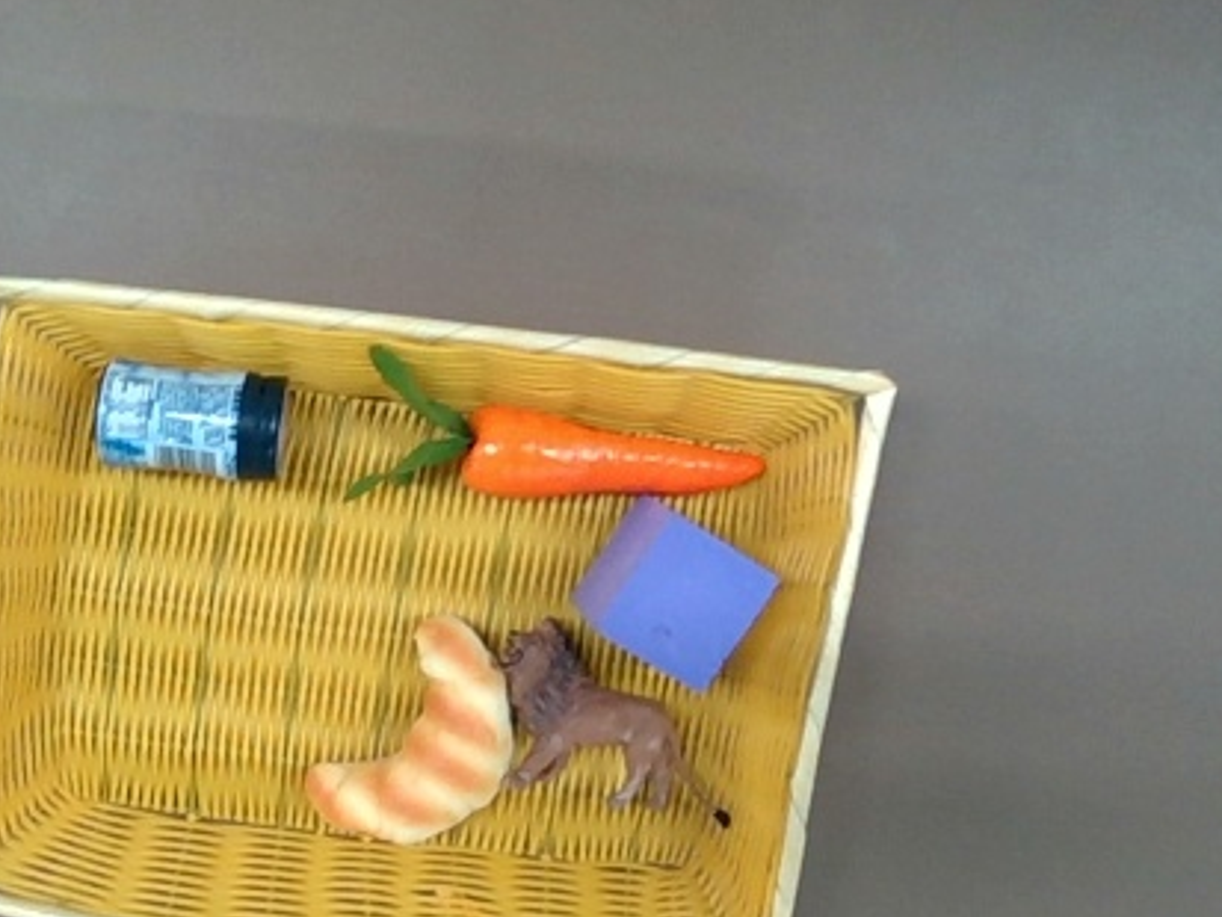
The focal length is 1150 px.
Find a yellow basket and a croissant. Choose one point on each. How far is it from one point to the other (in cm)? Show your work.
Yellow basket: pixel (170, 640), depth ≈ 55.7 cm
Croissant: pixel (406, 797), depth ≈ 53.6 cm
Difference in the image plane ≈ 13.6 cm
Depth difference = 55.7 - 53.6 = 2.1 cm
Straight-line distance = √(difference in the image plane² + depth difference²) = √(13.6² + 2.1²) = 13.8 cm
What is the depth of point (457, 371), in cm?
49.9
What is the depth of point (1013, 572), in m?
0.562
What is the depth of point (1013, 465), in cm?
55.4
